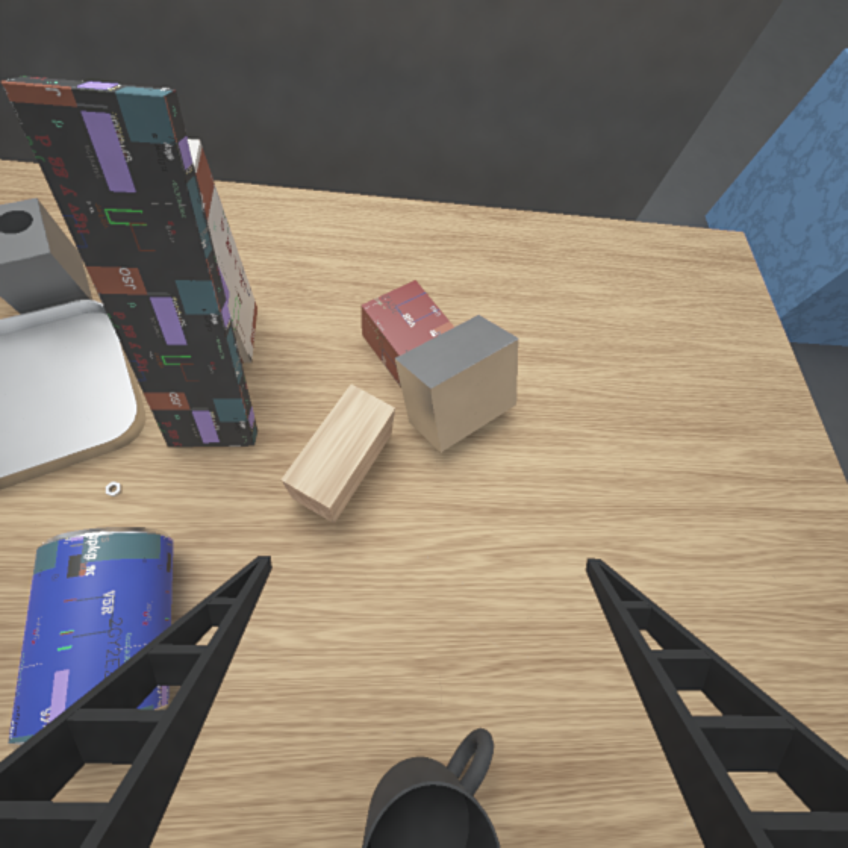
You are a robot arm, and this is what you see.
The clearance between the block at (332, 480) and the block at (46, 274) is 10.3 inches.
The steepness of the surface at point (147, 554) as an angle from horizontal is 59 deg.
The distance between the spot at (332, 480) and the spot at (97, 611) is 5.9 inches.
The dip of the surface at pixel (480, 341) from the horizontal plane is 25 deg.
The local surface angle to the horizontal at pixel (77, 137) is 68 deg.
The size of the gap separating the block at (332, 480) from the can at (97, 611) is 3.2 inches.
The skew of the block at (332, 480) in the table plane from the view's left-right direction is 61 deg.
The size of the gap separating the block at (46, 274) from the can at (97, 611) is 9.0 inches.
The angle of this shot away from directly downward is 25 deg.
